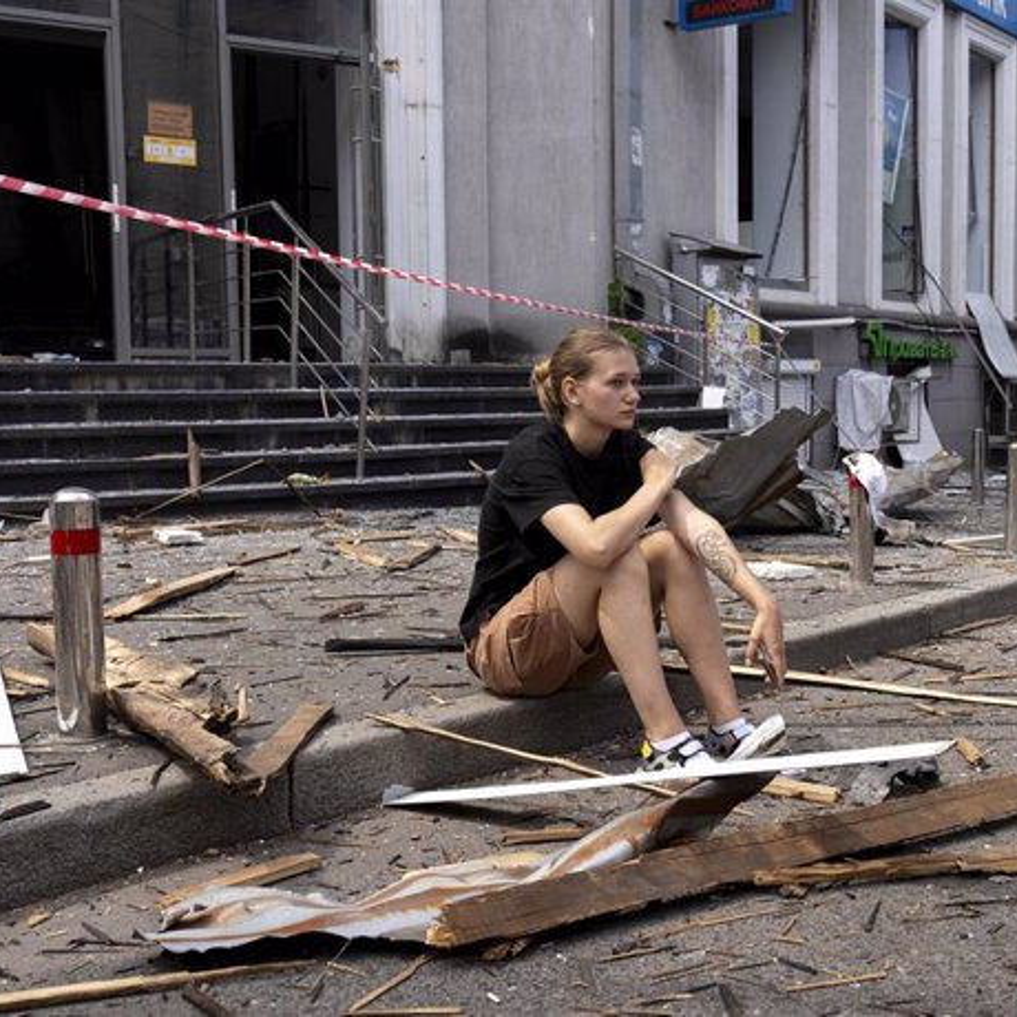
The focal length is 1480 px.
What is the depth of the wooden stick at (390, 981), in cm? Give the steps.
Opposite edges: (349, 1013), (430, 955)
Actual span: about 20.9 cm
Apparent span = sqrt((430 - 349)^2 + (1013 - 955)^2) = 100 px
Depth = focal length * actual span / apparent span = 1480 * 20.9 / 100 = 309.3 cm
